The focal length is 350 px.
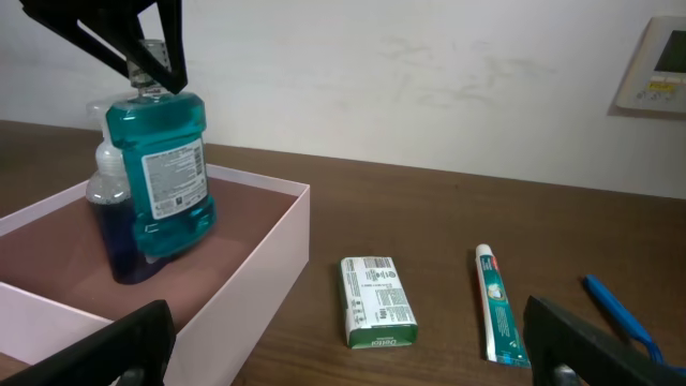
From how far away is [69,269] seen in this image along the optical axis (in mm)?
319

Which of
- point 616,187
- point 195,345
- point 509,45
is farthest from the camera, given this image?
point 616,187

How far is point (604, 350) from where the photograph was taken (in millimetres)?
66

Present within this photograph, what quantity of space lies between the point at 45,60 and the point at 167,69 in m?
0.589

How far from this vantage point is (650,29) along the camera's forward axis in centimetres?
47.7

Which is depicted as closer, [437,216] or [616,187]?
[437,216]

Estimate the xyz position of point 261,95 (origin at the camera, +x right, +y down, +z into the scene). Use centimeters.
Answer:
(-13.8, -16.8, 60.8)

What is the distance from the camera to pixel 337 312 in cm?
31.9

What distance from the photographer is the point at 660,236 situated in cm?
47.2

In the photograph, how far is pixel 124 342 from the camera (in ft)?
0.245

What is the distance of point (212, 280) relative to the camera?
34.5cm

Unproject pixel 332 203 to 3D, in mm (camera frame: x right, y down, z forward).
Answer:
(-10, 16, 494)

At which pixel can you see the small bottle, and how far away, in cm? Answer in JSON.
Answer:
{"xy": [116, 241], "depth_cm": 30.6}

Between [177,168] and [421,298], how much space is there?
0.252m

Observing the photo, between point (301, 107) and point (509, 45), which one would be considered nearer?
point (509, 45)

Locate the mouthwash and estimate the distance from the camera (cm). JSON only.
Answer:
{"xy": [161, 176], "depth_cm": 27.0}

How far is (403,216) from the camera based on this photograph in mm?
476

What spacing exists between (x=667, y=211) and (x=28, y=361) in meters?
0.796

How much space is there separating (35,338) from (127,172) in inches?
4.85
